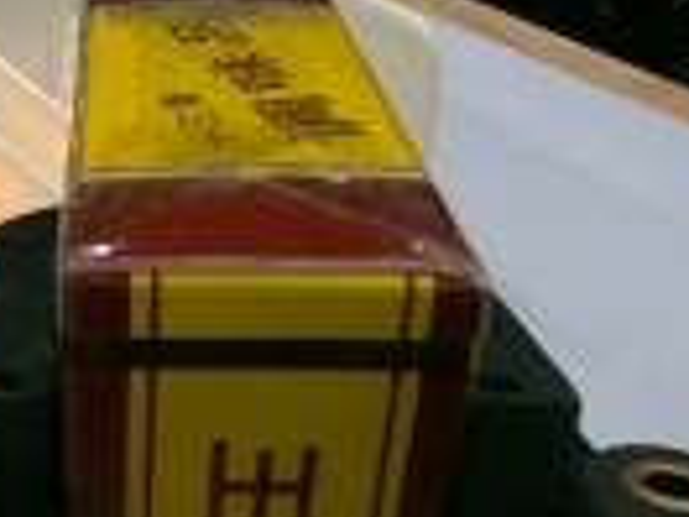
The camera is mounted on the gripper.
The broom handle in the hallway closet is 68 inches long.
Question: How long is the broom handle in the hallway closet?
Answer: 68 inches

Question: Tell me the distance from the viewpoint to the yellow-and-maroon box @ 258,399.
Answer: The depth of the yellow-and-maroon box @ 258,399 is 7.1 centimetres.

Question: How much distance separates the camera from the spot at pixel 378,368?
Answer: Seen from the camera, the spot at pixel 378,368 lies at a depth of 7.2 centimetres.

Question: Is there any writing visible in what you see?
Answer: Yes, there is.

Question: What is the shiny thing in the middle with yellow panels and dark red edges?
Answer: It is a box wrapped in clear plastic.

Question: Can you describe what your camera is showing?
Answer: A yellow and dark red box with East Asian-style characters on it is seen close up in front of dark gripper-like parts, with a pale surface and a translucent whitish object behind it.

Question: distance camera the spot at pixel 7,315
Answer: The spot at pixel 7,315 is at a depth of 8.7 centimetres.

